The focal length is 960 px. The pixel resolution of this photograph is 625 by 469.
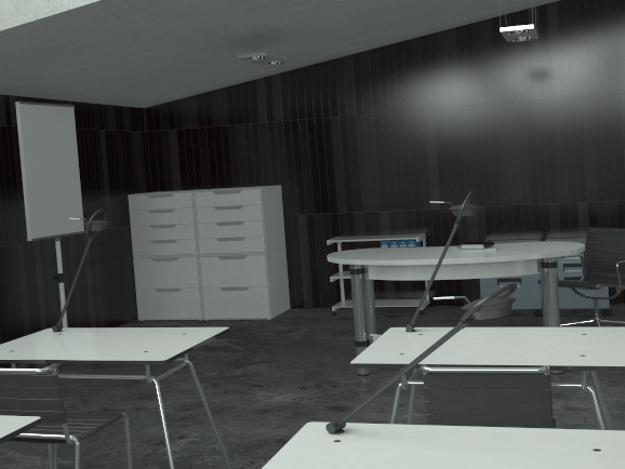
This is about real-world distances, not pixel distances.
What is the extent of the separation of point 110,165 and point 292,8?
3009 millimetres

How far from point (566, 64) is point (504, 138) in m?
0.79

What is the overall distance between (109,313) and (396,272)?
3.41m

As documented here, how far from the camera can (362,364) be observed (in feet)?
10.7

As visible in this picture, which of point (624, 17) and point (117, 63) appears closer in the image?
point (117, 63)

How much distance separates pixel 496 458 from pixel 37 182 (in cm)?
503

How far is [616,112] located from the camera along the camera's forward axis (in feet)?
26.5

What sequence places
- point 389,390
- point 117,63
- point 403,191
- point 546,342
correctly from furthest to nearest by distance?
point 403,191, point 117,63, point 389,390, point 546,342

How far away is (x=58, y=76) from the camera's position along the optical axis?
664 centimetres

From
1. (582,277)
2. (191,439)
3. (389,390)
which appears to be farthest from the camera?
(582,277)

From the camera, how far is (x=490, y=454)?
222 cm

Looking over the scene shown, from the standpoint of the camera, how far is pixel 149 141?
9.21 meters

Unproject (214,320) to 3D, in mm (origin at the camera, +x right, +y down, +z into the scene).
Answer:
(-878, 769, 8562)

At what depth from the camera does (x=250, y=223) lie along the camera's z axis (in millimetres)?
8388

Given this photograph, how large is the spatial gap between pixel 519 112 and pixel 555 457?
643 cm

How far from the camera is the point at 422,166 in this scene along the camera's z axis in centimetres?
854

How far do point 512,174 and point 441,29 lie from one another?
1390mm

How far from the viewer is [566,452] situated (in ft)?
7.24

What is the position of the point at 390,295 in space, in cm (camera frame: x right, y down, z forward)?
(70, 55, 874)

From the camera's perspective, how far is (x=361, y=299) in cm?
598

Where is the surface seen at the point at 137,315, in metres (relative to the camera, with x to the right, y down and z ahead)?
(-1.63, 0.75, 8.86)

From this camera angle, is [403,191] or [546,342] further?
[403,191]

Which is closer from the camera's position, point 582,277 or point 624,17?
point 582,277
